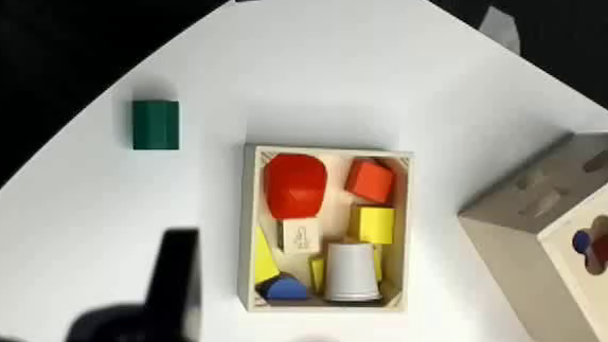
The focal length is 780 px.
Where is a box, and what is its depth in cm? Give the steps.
Location: (337, 158)
Endpoints: (242, 227), (408, 234)
Size in the image = √((408 − 242)² + (234 − 227)²) = 166 px
Real size ≈ 13.8 cm
Distance = focal length × real size / size in the image = 780 × 13.8 / 166 = 64.8 cm
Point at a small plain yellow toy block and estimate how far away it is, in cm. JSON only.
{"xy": [375, 218], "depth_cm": 64.8}
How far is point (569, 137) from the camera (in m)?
0.72
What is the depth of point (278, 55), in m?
0.66
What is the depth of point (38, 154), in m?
0.62
